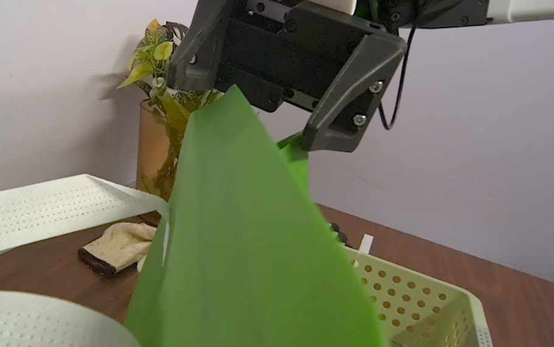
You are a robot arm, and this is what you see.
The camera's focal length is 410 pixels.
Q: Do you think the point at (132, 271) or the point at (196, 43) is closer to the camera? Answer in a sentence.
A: Depth-wise, of the point at (132, 271) and the point at (196, 43), the nearer is the point at (196, 43).
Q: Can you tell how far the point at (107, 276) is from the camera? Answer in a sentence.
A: The distance from the camera to the point at (107, 276) is 46 centimetres.
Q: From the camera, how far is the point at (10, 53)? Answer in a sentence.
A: The point at (10, 53) appears at a camera distance of 44 centimetres.
